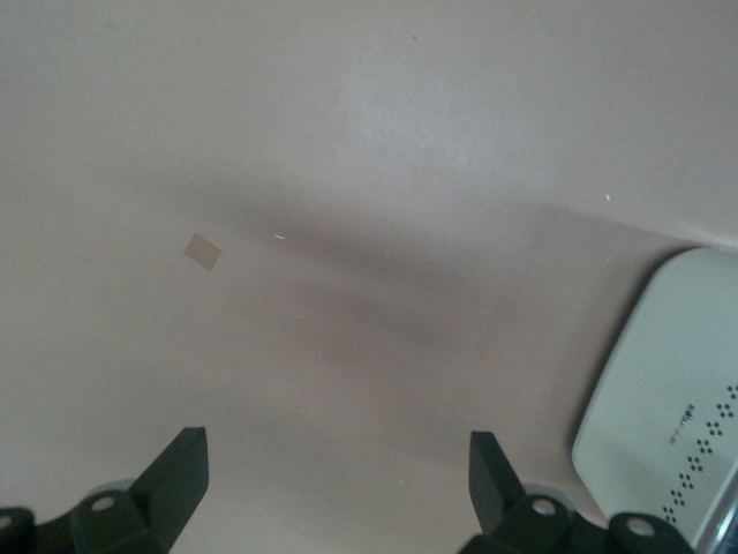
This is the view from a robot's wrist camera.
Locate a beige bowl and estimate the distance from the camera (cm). I can't find the beige bowl in this picture.
